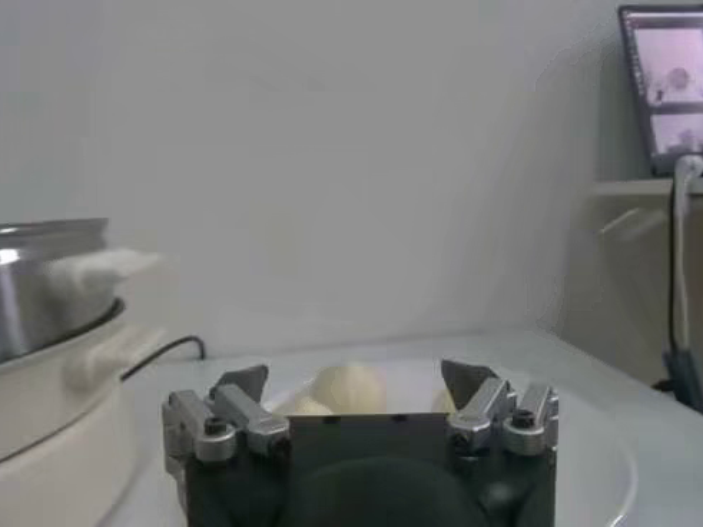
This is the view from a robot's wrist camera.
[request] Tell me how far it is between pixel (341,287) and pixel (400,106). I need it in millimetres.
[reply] 281 millimetres or so.
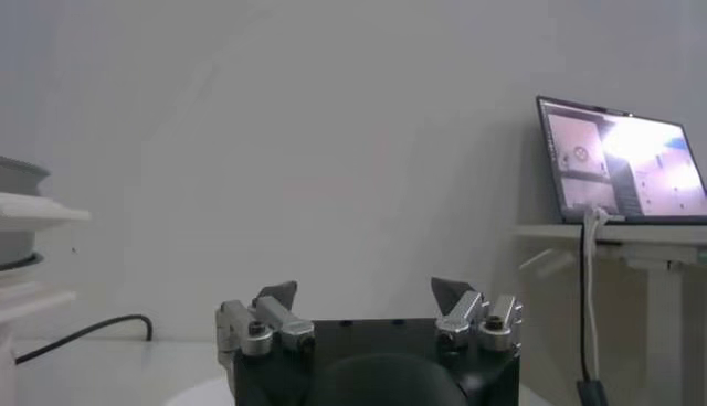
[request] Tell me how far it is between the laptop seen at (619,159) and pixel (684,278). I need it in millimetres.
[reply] 294 millimetres or so.
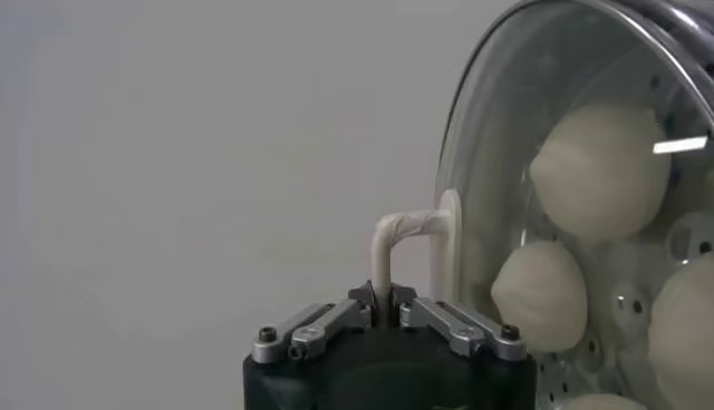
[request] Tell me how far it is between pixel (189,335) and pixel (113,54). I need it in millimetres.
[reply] 412 millimetres or so.
